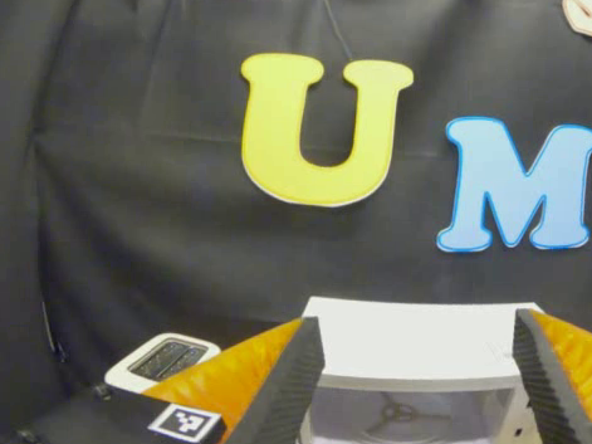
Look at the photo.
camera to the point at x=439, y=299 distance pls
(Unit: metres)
About 0.763 m from the camera.

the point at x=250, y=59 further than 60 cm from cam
yes

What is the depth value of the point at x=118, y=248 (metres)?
I'd say 0.807 m.

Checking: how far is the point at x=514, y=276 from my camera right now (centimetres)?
It's roughly 74.1 cm from the lens.

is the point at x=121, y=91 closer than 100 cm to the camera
yes

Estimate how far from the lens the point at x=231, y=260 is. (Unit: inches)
The depth is 31.0 in.

